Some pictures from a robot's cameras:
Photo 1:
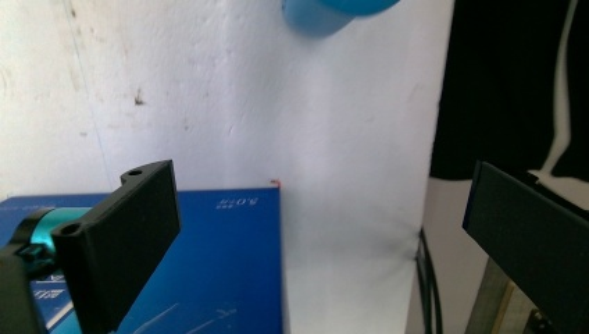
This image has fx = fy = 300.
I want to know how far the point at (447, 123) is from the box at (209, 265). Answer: Roughly 12 inches.
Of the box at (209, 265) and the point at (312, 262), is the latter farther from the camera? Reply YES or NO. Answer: YES.
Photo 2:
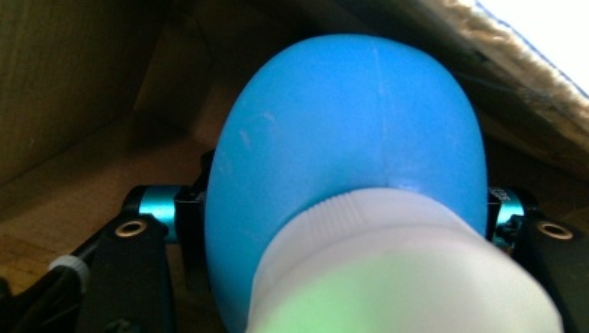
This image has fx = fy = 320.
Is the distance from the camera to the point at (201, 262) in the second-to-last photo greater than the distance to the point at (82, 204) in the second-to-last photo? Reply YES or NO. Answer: NO.
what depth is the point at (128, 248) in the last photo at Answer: Roughly 3 inches.
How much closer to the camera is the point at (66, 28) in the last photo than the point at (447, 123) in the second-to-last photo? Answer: 10 inches.
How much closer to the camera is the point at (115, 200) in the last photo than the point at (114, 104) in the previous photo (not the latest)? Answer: 5 inches.
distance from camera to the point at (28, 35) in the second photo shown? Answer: Roughly 3 inches.
